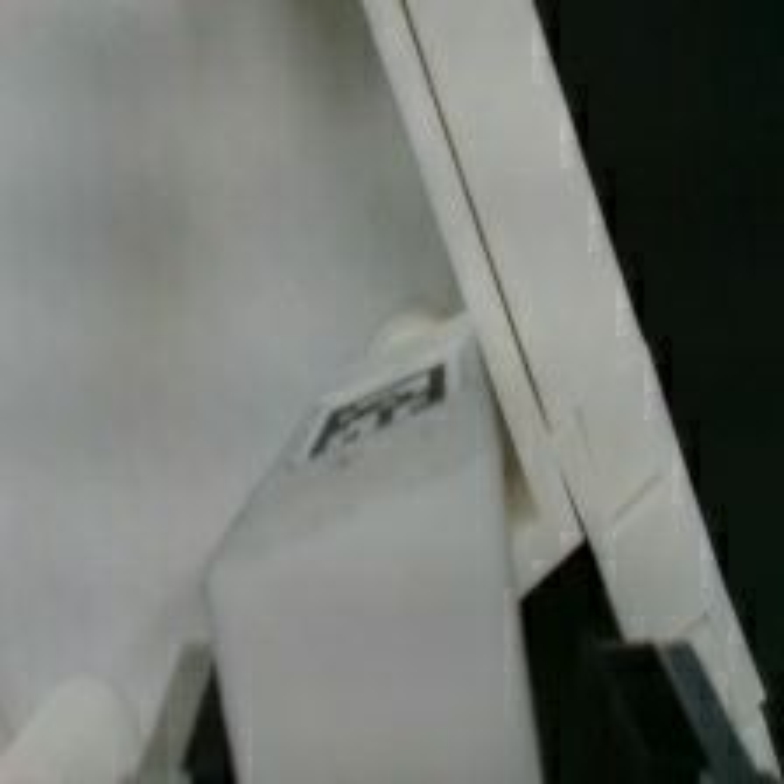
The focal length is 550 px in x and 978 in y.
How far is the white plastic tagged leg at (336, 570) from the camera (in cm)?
5.5
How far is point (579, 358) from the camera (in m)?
0.114
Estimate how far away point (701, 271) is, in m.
0.137
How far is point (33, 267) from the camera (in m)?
0.151
